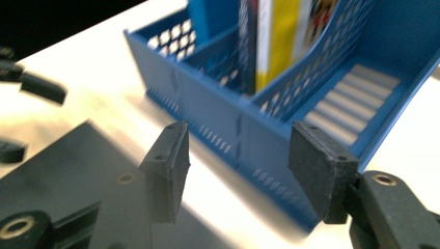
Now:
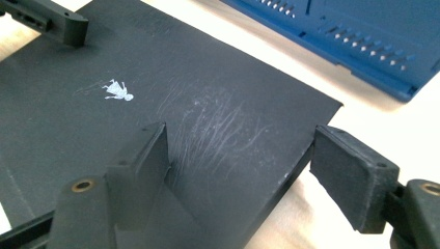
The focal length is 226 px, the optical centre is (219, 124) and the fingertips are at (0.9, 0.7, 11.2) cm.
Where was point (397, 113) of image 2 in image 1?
[302, 247]
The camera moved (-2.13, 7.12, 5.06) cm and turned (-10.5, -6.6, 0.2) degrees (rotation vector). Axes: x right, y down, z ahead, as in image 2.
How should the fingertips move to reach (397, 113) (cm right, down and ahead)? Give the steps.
Same point in image 1: (302, 247)
Lens distortion: small
Corrected for the turn = (302, 247) rotated by (10.5, 6.6, -0.2) degrees = (325, 202)
Disparity in y = 202 − 113 = 89 px
Pixels from centre = 202 − 124 = 78 px
Depth = (focal length × move down − pixels from centre × move ahead) ÷ disparity = (226 × 7.12 − 78 × 5.06) ÷ 89 = (1609.12 − 394.68) ÷ 89 = 1214.44 ÷ 89 = 13.6 cm
Right of the camera = (x − centre x) × depth ÷ focal length = (397 − 219) × 13.6 ÷ 226 = 10.7 cm
Down from the camera = (y − centre y) × depth ÷ focal length = (113 − 124) × 13.6 ÷ 226 = -0.7 cm
Offset = (right, down, depth) − fingertips = (10.7, -0.7, 13.6) − (0.9, 0.7, 11.2) = (9.8, -1.4, 2.4) cm
Between the fingers? no
